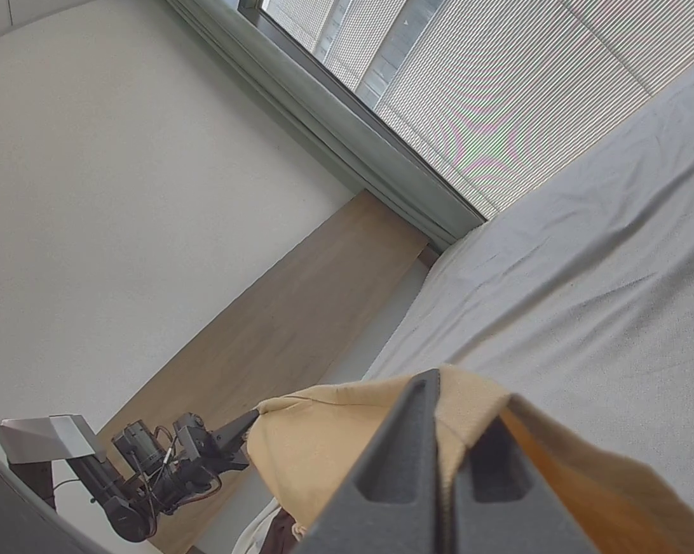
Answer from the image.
How far into the scene is the spot at pixel x=466, y=190, counting from the camera?
(A) 188 cm (B) 271 cm (C) 131 cm (D) 390 cm
(C) 131 cm
Tell me the distance from the viewpoint to the spot at pixel x=518, y=374.
(A) 11 cm (B) 21 cm (C) 43 cm (D) 5 cm
(C) 43 cm
Let me know the depth of the spot at pixel x=327, y=117.
(A) 62 cm (B) 132 cm
(B) 132 cm
Estimate how far the spot at pixel x=377, y=285 lies from the spot at pixel x=466, y=190 in the physical scene.
(A) 55 cm (B) 92 cm (C) 152 cm (D) 33 cm
(A) 55 cm
Estimate the real-world distance between the spot at pixel x=237, y=295 and the spot at pixel x=481, y=198.
(A) 103 cm (B) 51 cm (C) 148 cm (D) 72 cm
(A) 103 cm
